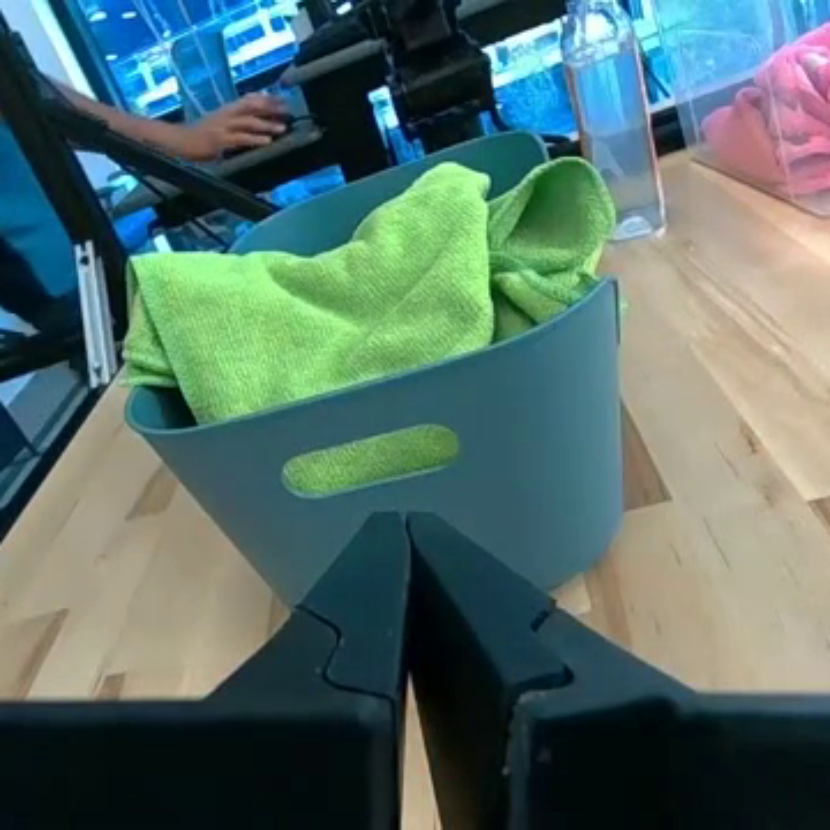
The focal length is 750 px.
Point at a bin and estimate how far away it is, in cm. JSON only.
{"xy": [524, 395], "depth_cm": 23.5}
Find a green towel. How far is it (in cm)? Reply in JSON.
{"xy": [268, 326], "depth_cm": 30.9}
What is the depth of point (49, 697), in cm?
35.1
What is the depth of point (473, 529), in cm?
26.0
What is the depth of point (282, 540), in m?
0.269
